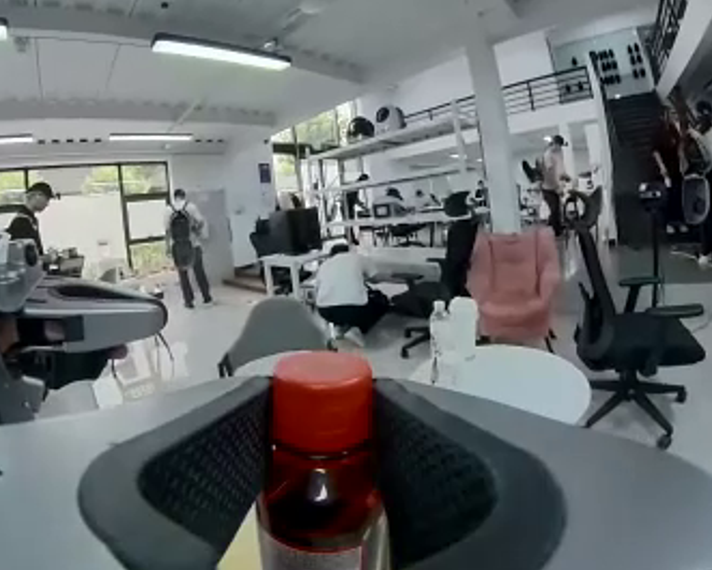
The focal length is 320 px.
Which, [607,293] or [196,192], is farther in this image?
[196,192]

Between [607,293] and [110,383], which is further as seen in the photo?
[110,383]

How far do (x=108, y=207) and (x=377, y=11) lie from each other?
5072 mm

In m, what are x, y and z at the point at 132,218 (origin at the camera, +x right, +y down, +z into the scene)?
(-3.696, -0.998, 4.603)

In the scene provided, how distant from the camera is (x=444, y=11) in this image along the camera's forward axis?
2.329 meters

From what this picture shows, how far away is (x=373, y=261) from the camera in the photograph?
291.2 centimetres

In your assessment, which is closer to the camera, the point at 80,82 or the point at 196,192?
the point at 80,82

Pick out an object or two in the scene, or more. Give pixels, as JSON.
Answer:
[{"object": "bottle", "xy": [321, 510]}]

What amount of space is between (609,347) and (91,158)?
6537mm

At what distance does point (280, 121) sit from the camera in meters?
4.437

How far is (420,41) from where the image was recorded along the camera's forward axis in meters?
2.874

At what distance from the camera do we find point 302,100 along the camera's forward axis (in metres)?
4.136

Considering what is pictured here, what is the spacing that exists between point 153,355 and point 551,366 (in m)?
3.437

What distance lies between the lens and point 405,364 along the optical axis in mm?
2424

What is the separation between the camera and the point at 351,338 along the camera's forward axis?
113.28 inches

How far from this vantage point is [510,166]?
2763 mm

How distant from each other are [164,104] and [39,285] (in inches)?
187.41

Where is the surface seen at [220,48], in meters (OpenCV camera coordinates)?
(-1.009, -1.760, 1.921)
